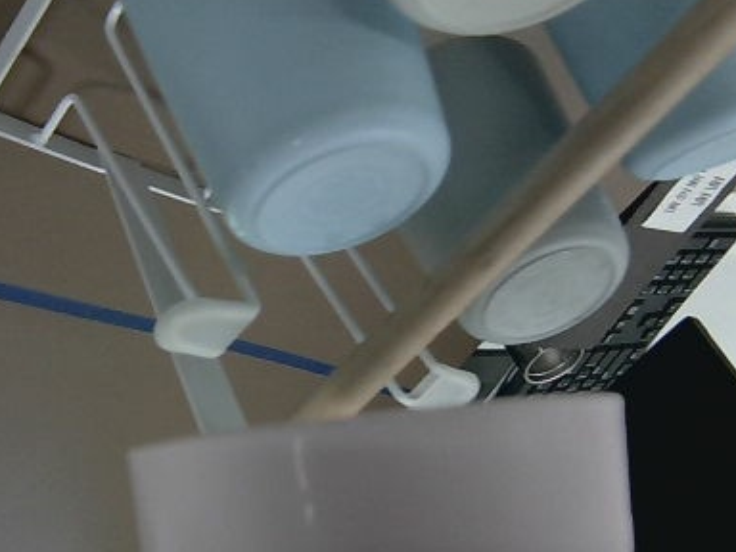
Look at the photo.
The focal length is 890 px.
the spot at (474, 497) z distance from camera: 9.7cm.
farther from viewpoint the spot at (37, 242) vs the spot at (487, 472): The spot at (37, 242).
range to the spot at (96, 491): 54.6cm.
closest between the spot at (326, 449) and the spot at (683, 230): The spot at (326, 449).
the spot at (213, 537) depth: 10.1cm.
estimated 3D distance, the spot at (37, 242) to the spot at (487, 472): 33.3cm.
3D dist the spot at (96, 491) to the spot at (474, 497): 49.7cm.
